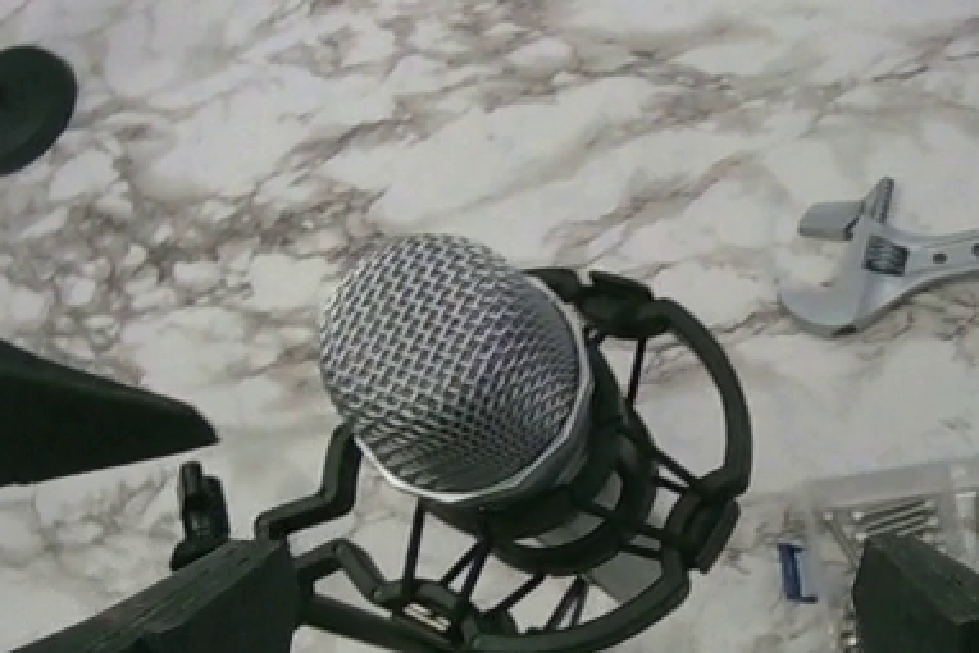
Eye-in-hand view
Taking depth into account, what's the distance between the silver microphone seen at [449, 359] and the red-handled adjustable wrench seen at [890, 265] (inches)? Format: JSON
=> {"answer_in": 15.9}
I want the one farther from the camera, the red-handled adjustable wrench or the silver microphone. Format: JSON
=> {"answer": "red-handled adjustable wrench"}
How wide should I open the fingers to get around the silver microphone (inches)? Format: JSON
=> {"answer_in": 2.0}
